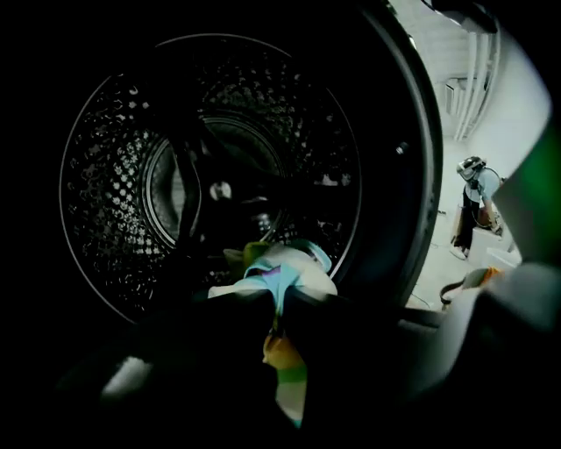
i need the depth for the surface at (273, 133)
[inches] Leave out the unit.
15.1
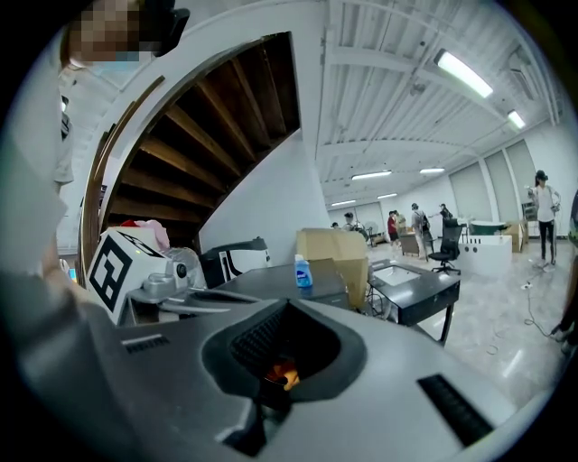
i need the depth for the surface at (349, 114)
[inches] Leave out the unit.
57.6
